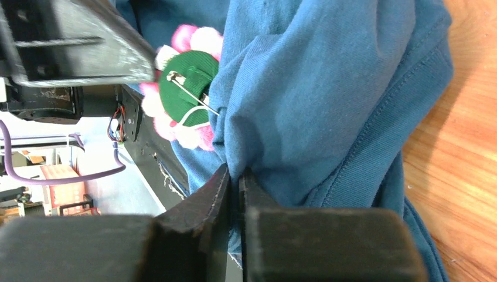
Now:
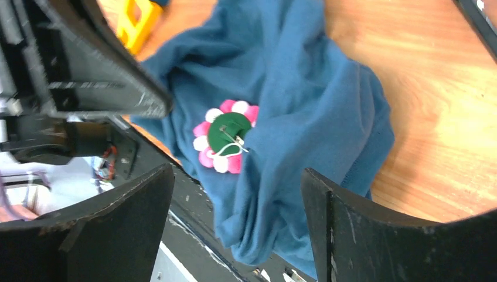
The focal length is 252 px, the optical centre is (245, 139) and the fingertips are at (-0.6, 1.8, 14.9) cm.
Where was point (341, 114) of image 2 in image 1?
[333, 22]
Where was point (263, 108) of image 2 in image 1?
[230, 36]
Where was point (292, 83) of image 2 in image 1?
out of view
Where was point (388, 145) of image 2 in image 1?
[440, 83]
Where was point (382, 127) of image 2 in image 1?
[429, 52]
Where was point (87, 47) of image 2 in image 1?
out of view
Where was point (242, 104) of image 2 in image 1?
[207, 35]
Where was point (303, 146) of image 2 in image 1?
[270, 83]
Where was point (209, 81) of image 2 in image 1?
[181, 8]
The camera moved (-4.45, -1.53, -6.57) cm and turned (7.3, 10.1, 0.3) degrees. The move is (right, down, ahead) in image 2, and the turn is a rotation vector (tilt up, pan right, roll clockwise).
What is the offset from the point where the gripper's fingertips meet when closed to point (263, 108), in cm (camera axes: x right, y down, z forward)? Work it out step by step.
In image 1: (230, 36)
Lens distortion: small
Without the rotation = (230, 36) rotated by (-7.3, -10.1, -0.3) degrees = (186, 70)
Parallax in x = 186 − 263 = -77 px
Pixels from centre = 186 − 245 = -59 px
Depth = (focal length × move right − pixels from centre × move ahead) ÷ parallax = (252 × (-4.45) − (-59) × (-6.57)) ÷ (-77) = (-1121.4 − 387.63) ÷ (-77) = -1509.03 ÷ (-77) = 19.6 cm
Right of the camera = (x − centre x) × depth ÷ focal length = (263 − 245) × 19.6 ÷ 252 = 1.4 cm
Down from the camera = (y − centre y) × depth ÷ focal length = (108 − 139) × 19.6 ÷ 252 = -2.4 cm
Offset = (right, down, depth) − fingertips = (1.4, -2.4, 19.6) − (-0.6, 1.8, 14.9) = (2.0, -4.2, 4.7) cm
Would the fingertips close on that exact spot? no
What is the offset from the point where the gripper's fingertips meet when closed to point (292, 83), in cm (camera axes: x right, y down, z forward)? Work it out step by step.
In image 1: out of view, so can't triangulate
Estimated depth ≈ 18.6 cm
Right of the camera = (x − centre x) × depth ÷ focal length = (292 − 245) × 18.6 ÷ 252 = 3.5 cm
Down from the camera = (y − centre y) × depth ÷ focal length = (83 − 139) × 18.6 ÷ 252 = -4.1 cm
Offset = (right, down, depth) − fingertips = (3.5, -4.1, 18.6) − (-0.6, 1.8, 14.9) = (4.1, -5.9, 3.7) cm
Would the fingertips close on that exact spot? no
